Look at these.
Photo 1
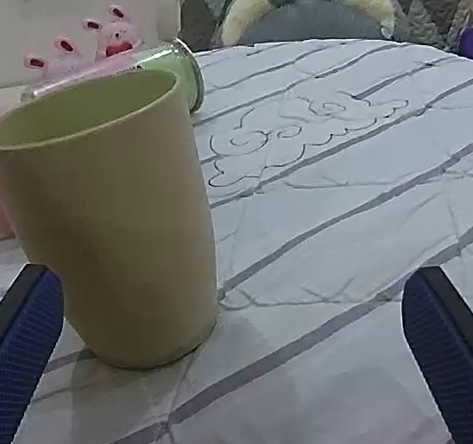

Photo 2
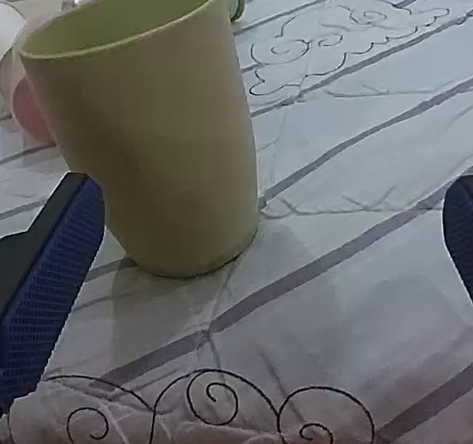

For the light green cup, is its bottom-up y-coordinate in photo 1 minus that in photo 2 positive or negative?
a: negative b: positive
a
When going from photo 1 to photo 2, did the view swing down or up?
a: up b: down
b
